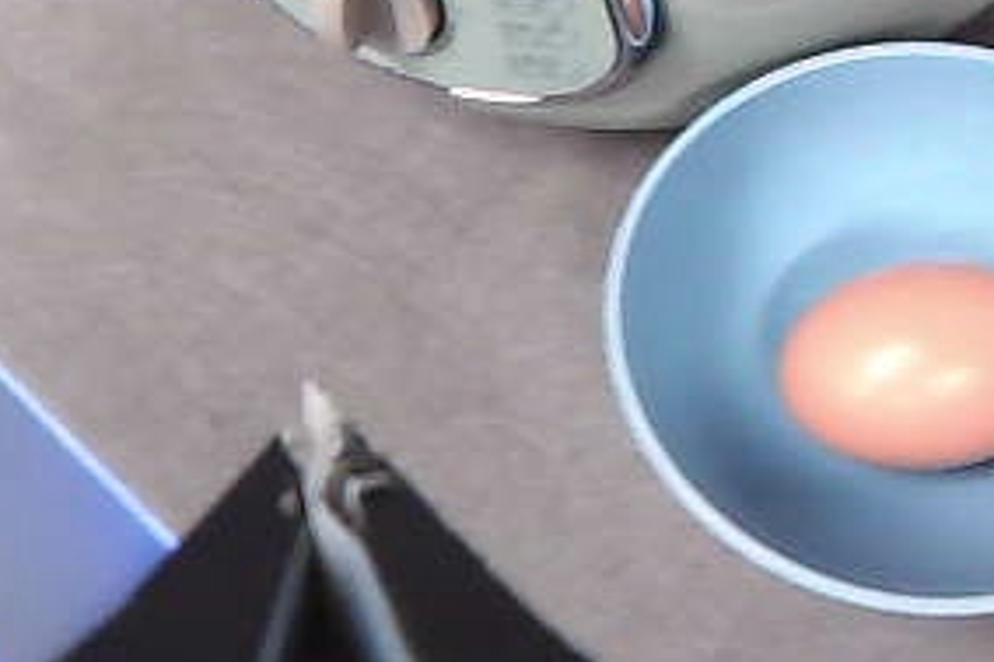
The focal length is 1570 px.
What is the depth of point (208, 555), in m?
0.104
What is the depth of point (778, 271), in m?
0.370
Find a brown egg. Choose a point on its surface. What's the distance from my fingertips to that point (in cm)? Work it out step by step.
Where the fingertips would meet: at (320, 471), depth: about 13.4 cm
Brown egg: at (918, 366), depth: about 32.7 cm
Forward = object depth - fingertip depth = 32.7 - 13.4 = 19.3 cm
Right of the fingertips: about 12.3 cm
Down from the fingertips: about 1.5 cm
Straight-line distance = sqrt(forward^2 + right^2 + down^2) = sqrt(19.3^2 + 12.3^2 + 1.5^2) = 22.9 cm
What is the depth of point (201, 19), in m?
0.469
